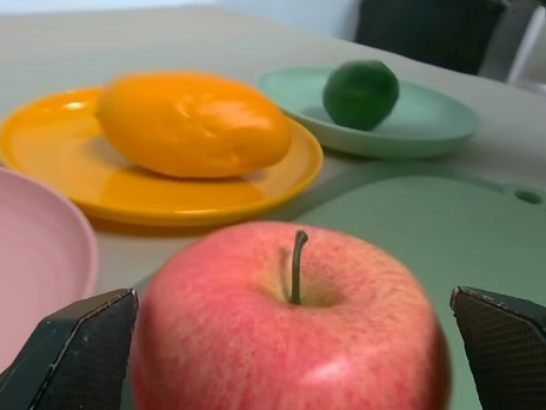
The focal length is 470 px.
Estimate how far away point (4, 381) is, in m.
0.064
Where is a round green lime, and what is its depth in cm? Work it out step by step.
Location: (360, 93)
Endpoints: (321, 96), (399, 96)
Size in the image = 399 − 321 = 78 px
Actual size ≈ 6.1 cm
Distance = focal length × actual size / size in the image = 470 × 6.1 / 78 = 36.8 cm
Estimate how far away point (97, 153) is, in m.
0.295
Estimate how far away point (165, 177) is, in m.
0.279
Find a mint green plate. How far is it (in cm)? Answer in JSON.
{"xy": [431, 119], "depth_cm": 41.2}
